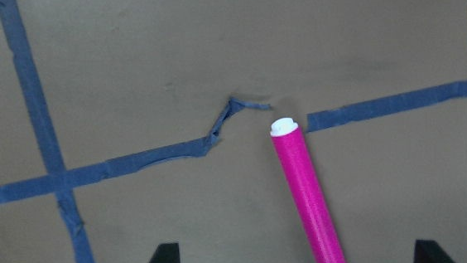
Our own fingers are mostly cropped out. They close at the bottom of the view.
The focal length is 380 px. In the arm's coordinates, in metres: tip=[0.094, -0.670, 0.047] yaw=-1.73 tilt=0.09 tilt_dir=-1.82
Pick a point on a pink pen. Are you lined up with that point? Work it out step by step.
Pink pen: pixel (286, 133)
Going straight down, the gripper lands at: (280, 207)
Gap right in the picture ≈ 0.002 m
Gap up in the picture ≈ 0.044 m
Picture right, in the arm's axes = (cos(yaw), sin(yaw)) = (cos(-1.73), sin(-1.73)) = (-0.159, -0.987)
Picture up, in the arm's axes = (-sin(yaw), cos(yaw)) = (0.987, -0.159)
Move = gap right · picture right + gap up · picture up = 0.002 · (-0.159, -0.987) + 0.044 · (0.987, -0.159) = (0.043, -0.009) m
New position = tip + move = (0.094, -0.670) + (0.043, -0.009) = (0.137, -0.679) m
Distance to move = √(0.043² + (-0.009)²) = 0.044 m
Lined up (within 0.02 m)? 0.044 ≥ 0.02, so no
